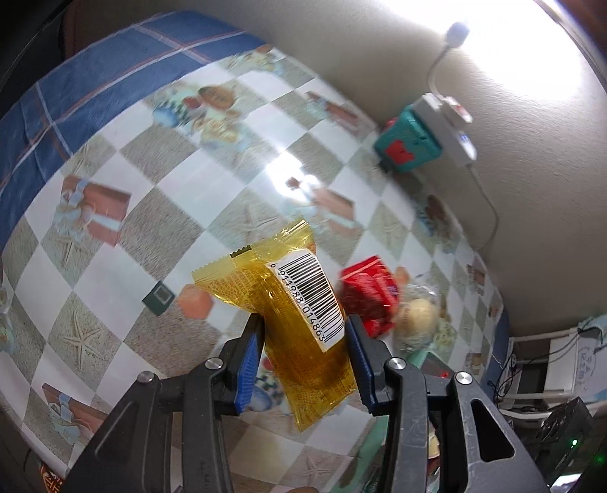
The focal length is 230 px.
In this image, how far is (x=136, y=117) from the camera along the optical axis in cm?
17.2

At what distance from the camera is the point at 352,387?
11.4cm

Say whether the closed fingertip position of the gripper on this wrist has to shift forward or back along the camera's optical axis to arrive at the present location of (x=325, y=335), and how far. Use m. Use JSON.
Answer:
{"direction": "back", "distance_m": 0.025}

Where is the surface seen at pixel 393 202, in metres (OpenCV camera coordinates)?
(0.132, -0.085, 0.314)

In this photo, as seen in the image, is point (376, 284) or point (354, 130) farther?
point (354, 130)

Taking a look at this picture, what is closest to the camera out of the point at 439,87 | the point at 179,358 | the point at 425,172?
the point at 179,358

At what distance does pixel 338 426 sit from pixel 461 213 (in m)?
0.442

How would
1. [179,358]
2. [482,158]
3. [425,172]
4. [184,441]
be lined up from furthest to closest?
[425,172]
[482,158]
[179,358]
[184,441]

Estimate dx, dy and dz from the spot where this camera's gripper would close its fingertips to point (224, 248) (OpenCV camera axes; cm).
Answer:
(-6.8, -4.6, 6.7)

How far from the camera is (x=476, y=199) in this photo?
1.143 ft

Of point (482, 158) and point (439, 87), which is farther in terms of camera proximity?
point (482, 158)

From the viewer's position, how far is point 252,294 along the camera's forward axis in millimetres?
106

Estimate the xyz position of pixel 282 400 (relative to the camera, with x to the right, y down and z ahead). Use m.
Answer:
(-0.019, 0.131, 0.190)

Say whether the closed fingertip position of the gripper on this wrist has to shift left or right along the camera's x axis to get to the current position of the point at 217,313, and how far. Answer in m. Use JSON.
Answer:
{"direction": "left", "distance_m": 0.072}

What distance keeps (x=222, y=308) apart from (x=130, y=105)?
0.259 meters

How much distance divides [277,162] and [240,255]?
6.40 inches

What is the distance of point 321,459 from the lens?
189mm

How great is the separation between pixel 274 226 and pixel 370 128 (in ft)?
0.864

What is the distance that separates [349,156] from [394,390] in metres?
0.298

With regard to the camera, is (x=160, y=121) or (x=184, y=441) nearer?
(x=184, y=441)

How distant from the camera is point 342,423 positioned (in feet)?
0.690

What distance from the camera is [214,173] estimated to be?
0.673 ft

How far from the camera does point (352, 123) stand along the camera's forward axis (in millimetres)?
319

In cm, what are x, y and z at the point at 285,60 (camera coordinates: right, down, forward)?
(-2.8, -34.1, 28.8)

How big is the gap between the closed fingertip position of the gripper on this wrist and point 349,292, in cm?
9.2

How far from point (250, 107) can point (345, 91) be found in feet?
0.635

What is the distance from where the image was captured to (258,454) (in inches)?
6.51
